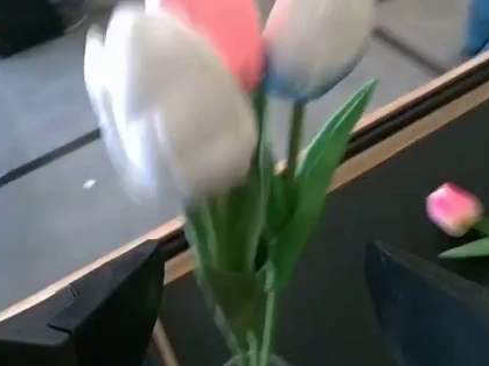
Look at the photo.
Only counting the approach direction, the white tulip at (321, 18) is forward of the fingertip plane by 0.025m.
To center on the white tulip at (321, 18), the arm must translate right.
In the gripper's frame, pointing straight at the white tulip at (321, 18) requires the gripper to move up.
